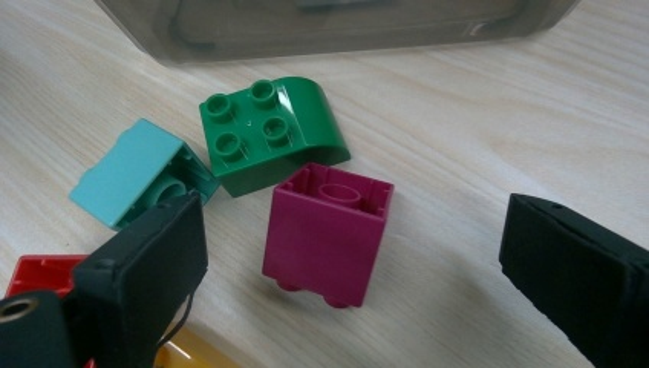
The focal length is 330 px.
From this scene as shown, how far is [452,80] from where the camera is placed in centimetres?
14.1

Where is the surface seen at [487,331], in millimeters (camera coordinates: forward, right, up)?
(102, 50, -46)

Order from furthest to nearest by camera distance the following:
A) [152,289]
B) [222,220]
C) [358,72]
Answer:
[358,72] > [222,220] > [152,289]

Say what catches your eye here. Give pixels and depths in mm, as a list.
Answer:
- magenta brick (325, 233): 77 mm
- pale teal brick (130, 174): 98 mm
- green curved brick (268, 134): 113 mm

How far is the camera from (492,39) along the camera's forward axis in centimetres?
14.4

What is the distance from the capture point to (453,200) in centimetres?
12.0

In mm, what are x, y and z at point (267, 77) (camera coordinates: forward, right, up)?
(150, -26, 48)

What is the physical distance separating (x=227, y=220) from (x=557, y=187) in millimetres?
120

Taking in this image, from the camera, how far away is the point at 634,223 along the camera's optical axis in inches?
4.41

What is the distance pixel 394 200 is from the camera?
122 millimetres

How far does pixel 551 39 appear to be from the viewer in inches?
5.77

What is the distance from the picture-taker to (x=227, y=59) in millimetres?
145

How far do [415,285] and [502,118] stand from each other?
76 millimetres

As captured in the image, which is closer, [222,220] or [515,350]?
[515,350]

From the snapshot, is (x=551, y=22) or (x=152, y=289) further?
(x=551, y=22)

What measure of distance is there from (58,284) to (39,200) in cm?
5.1

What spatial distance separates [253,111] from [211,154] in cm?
2.1

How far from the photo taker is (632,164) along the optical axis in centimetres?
12.0
